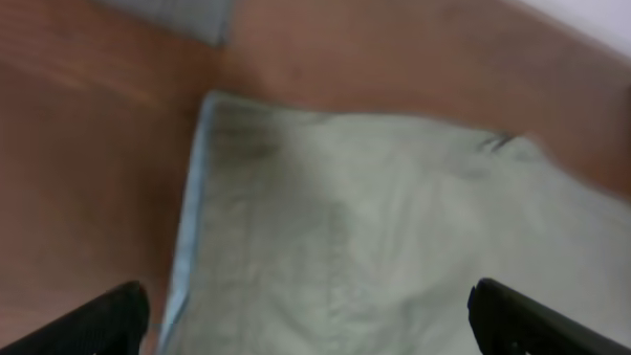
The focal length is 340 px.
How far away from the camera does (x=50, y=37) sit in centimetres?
24.8

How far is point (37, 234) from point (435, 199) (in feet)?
1.085

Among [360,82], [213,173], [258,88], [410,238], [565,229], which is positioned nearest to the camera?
[213,173]

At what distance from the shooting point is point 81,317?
69 millimetres

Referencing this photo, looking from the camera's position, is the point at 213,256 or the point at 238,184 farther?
the point at 238,184

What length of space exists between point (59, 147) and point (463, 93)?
1.318ft

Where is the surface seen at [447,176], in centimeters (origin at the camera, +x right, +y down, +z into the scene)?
(13.9, -0.1, 36.2)

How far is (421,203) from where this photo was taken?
340 millimetres

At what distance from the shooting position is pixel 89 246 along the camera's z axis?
0.224 metres

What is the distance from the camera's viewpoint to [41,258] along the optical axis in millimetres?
212

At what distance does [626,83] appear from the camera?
0.564 metres

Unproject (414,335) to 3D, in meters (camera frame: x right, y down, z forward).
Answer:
(0.087, 0.139, 0.299)

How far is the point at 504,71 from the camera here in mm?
446

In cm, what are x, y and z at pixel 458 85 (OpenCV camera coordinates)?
(17.0, -10.9, 40.5)

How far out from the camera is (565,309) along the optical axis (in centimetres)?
38.0

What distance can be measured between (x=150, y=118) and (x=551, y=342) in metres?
0.272

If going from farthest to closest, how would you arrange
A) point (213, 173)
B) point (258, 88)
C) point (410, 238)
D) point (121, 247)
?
point (410, 238), point (258, 88), point (213, 173), point (121, 247)

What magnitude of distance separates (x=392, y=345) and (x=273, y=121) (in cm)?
21.8

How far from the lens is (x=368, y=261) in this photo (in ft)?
0.987

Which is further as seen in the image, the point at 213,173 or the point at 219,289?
the point at 213,173

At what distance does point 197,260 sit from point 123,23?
200 mm

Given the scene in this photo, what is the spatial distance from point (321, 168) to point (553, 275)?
302 mm

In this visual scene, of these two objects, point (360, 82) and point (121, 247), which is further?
point (360, 82)
